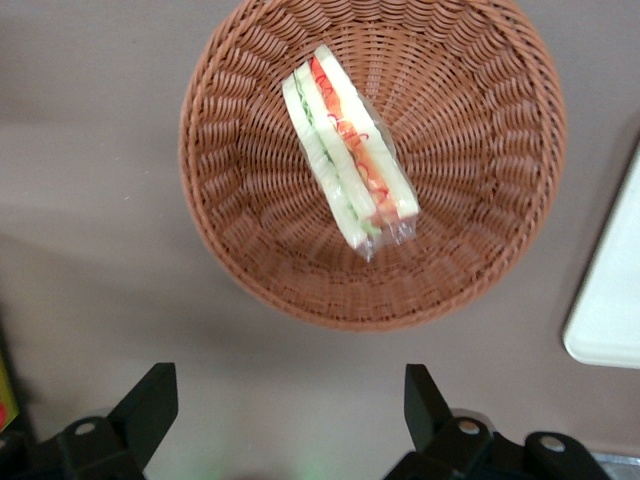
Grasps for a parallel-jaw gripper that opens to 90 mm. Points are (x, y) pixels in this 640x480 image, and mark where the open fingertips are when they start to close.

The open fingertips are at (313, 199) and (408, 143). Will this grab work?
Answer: Yes

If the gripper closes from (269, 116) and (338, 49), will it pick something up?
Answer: No

